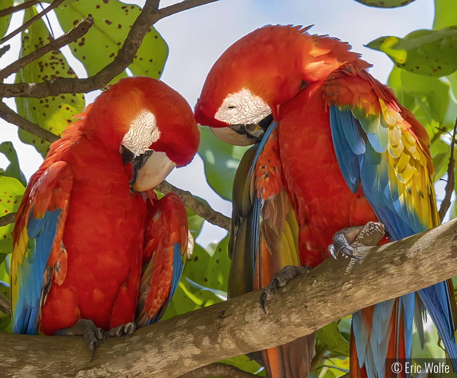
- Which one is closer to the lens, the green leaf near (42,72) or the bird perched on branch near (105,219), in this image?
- the bird perched on branch
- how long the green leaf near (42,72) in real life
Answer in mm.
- 211 millimeters
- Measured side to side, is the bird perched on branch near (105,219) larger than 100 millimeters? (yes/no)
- yes
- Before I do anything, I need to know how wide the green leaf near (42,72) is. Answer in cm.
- 9.1 centimeters
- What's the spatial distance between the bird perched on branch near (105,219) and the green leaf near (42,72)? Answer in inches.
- 10.4 inches
